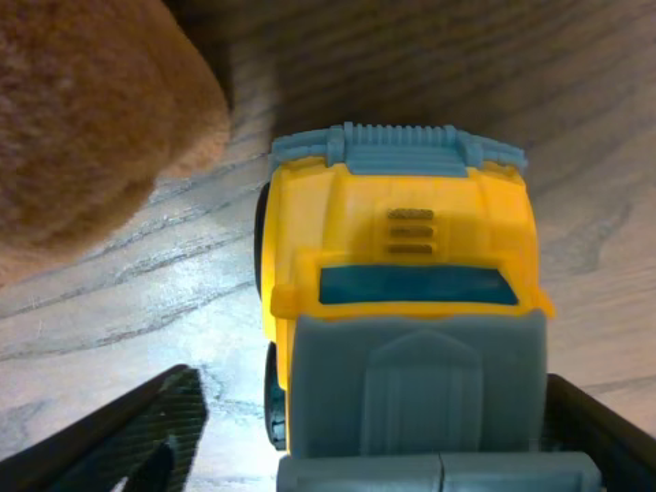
<question>Between the surface at column 205, row 55 and the surface at column 414, row 459, what's closest to the camera?</question>
<answer>The surface at column 414, row 459</answer>
<question>Which lies at a shorter distance from the camera: the surface at column 316, row 402 or the surface at column 625, row 186?</question>
<answer>The surface at column 316, row 402</answer>
<question>Would you say the surface at column 287, row 92 or the surface at column 99, row 235 is farther from the camera?</question>
<answer>The surface at column 287, row 92</answer>
<question>Tell me the distance from the camera to the surface at column 576, row 112. (Unit: cm) Don't use digits.</question>
<answer>Eleven centimetres</answer>
<question>Please estimate how far the surface at column 576, row 112 lies from the surface at column 287, row 92. (Unit: cm) Don't use digits.</question>
<answer>Eight centimetres</answer>
